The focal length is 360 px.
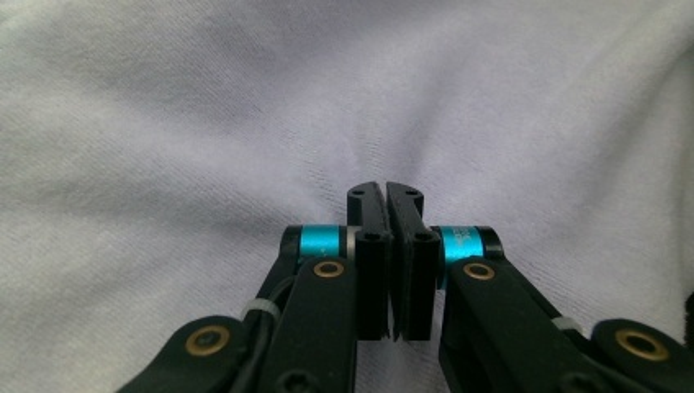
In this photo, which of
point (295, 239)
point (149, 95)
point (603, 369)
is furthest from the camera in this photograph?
point (149, 95)

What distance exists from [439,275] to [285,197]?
50 millimetres

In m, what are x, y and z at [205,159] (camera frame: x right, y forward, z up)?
(-0.051, 0.127, 0.013)

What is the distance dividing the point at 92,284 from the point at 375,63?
5.07 inches

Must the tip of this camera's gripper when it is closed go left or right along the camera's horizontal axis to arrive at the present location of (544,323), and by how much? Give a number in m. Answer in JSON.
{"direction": "right", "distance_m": 0.022}

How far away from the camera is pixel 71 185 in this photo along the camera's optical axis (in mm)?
121

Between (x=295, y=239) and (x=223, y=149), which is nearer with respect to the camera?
(x=295, y=239)

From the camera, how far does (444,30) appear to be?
15.9 centimetres

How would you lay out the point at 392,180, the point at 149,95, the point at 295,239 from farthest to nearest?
the point at 149,95 → the point at 392,180 → the point at 295,239

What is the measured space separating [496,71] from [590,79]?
3.9 cm

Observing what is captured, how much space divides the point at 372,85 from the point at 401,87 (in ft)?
0.039

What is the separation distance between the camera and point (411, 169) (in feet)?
0.395

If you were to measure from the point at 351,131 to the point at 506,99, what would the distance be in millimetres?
65

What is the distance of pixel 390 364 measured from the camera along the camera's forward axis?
0.087m

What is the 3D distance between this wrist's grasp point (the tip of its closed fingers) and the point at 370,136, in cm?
3.5

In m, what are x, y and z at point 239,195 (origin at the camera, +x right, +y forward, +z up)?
(-0.036, 0.120, 0.000)

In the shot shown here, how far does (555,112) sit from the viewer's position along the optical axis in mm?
139

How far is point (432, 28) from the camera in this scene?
0.159 metres

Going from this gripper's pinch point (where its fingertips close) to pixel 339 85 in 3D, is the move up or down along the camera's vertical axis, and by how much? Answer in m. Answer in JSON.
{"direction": "up", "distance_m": 0.052}

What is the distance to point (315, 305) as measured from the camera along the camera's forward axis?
2.41 inches

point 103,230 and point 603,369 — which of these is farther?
point 103,230

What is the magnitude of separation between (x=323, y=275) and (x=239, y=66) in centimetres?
11.2

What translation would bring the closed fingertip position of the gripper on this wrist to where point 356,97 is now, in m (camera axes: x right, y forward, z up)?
(-0.006, 0.027, 0.047)

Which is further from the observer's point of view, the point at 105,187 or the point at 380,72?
the point at 380,72

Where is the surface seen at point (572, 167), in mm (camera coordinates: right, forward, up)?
(81, 127, 10)

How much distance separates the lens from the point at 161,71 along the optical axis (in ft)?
0.479

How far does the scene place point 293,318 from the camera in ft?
0.191
